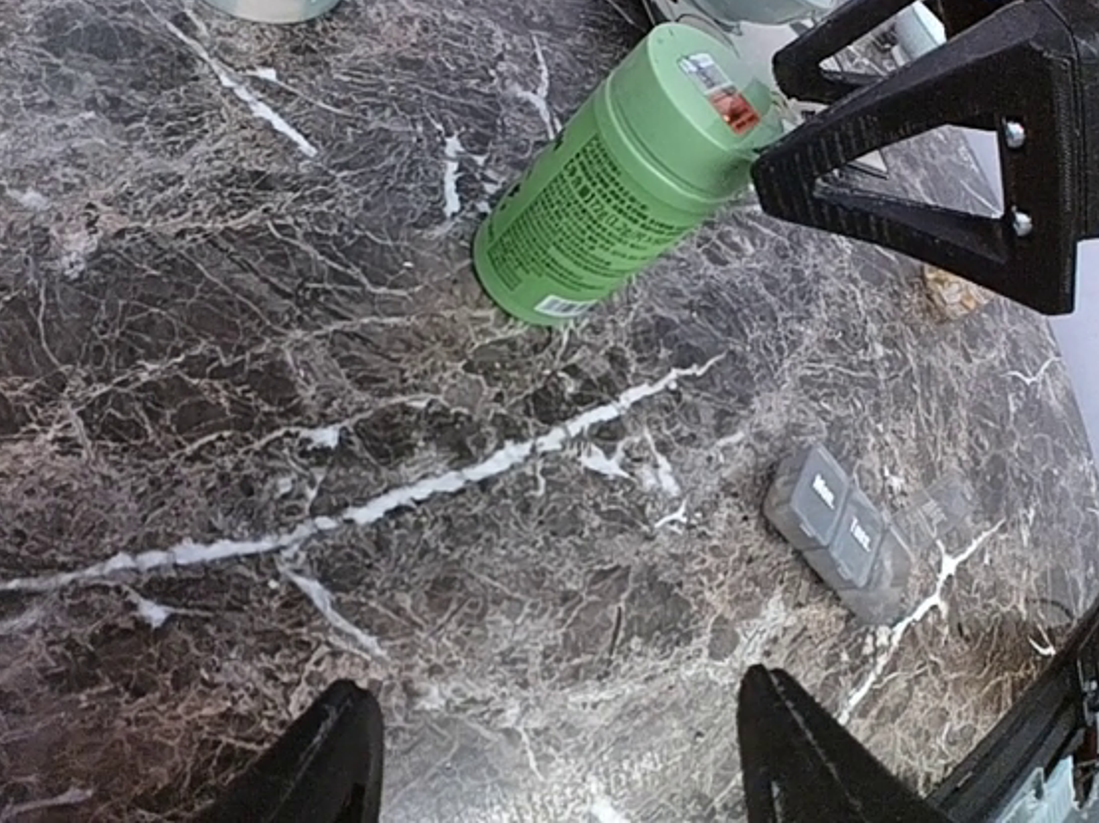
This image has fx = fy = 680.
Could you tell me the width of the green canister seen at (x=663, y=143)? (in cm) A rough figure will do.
Roughly 5 cm.
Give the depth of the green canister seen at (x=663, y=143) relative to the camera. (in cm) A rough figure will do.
Roughly 16 cm.
